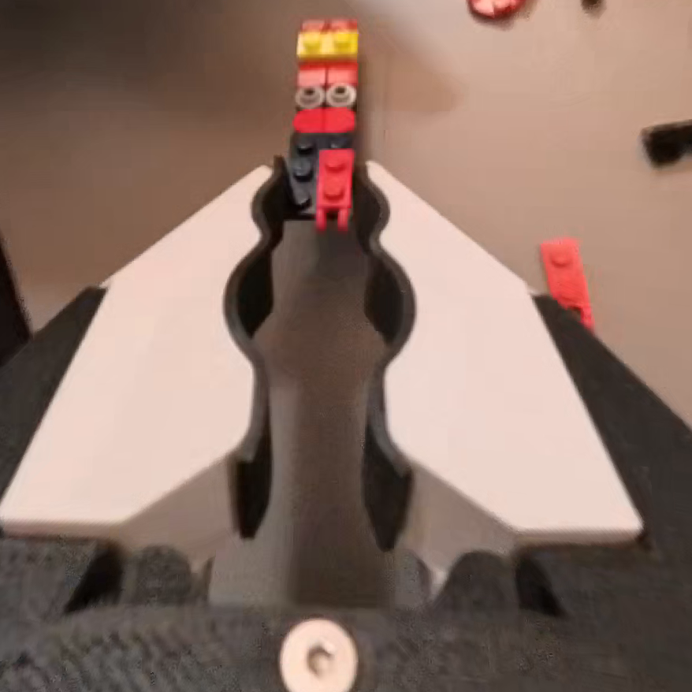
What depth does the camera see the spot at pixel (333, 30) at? Roughly 15.1 centimetres from the viewpoint.
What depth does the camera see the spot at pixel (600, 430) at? Roughly 7.8 centimetres from the viewpoint.
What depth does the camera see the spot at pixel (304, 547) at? Roughly 17.1 centimetres from the viewpoint.
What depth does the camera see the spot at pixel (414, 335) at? Roughly 8.8 centimetres from the viewpoint.
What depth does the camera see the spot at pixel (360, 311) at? Roughly 16.8 centimetres from the viewpoint.
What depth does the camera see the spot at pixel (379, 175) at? Roughly 12.1 centimetres from the viewpoint.
